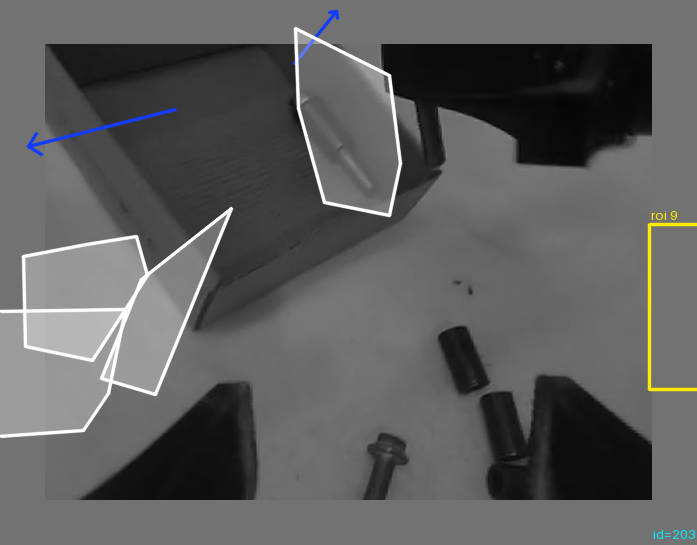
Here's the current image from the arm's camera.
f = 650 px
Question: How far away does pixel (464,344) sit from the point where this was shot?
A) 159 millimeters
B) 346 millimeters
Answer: B) 346 millimeters

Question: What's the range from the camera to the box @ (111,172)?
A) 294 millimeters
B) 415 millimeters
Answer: A) 294 millimeters

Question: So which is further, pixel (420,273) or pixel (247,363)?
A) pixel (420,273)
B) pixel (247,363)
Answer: A) pixel (420,273)

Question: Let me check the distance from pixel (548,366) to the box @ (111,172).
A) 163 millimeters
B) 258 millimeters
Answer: B) 258 millimeters

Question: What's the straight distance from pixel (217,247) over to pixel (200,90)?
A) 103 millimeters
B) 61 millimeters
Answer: A) 103 millimeters

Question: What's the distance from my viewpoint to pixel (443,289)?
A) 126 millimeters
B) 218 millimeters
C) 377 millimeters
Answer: C) 377 millimeters

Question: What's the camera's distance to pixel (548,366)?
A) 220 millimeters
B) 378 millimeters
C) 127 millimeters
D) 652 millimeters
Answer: B) 378 millimeters

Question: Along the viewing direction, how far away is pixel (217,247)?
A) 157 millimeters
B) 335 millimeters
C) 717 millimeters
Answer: B) 335 millimeters

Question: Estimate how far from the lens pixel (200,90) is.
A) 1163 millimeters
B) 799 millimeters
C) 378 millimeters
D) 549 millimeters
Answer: C) 378 millimeters

